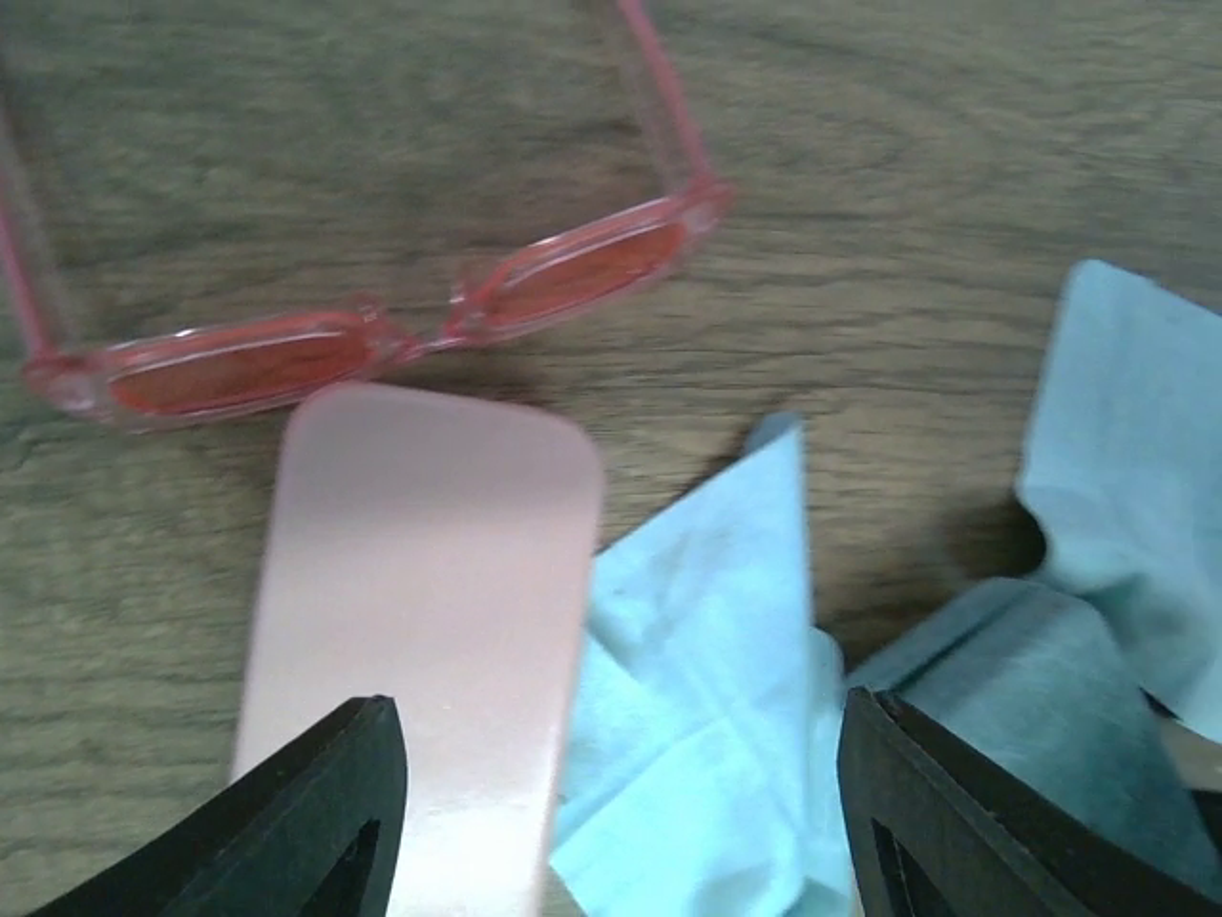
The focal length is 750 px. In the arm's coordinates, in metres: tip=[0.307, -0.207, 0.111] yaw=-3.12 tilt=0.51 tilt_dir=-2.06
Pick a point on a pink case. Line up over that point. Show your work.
Pink case: pixel (430, 543)
Spot straight below the gripper: (535, 625)
Error right in the picture ≈ -0.022 m
Error up in the picture ≈ 0.019 m
Picture right, in the arm's axes = (cos(yaw), sin(yaw)) = (cos(-3.12), sin(-3.12)) = (-1.000, -0.022)
Picture up, in the arm's axes = (-sin(yaw), cos(yaw)) = (0.022, -1.000)
Move = error right × picture right + error up × picture up = -0.022 × (-1.000, -0.022) + 0.019 × (0.022, -1.000) = (0.022, -0.019) m
New position = tip + move = (0.307, -0.207) + (0.022, -0.019) = (0.329, -0.226) m
Length of the move = √(0.022² + (-0.019)²) = 0.029 m
Already lined up (within 0.02 m)? 0.029 ≥ 0.02, so no
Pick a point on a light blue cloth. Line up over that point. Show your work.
Light blue cloth: pixel (697, 791)
Spot straight below the gripper: (535, 625)
Error right in the picture ≈ 0.049 m
Error up in the picture ≈ -0.054 m
Picture right, in the arm's axes = (cos(yaw), sin(yaw)) = (cos(-3.12), sin(-3.12)) = (-1.000, -0.022)
Picture up, in the arm's axes = (-sin(yaw), cos(yaw)) = (0.022, -1.000)
Move = error right × picture right + error up × picture up = 0.049 × (-1.000, -0.022) + (-0.054) × (0.022, -1.000) = (-0.050, 0.053) m
New position = tip + move = (0.307, -0.207) + (-0.050, 0.053) = (0.257, -0.154) m
Length of the move = √((-0.050)² + 0.053²) = 0.073 m
Already lined up (within 0.02 m)? 0.073 ≥ 0.02, so no
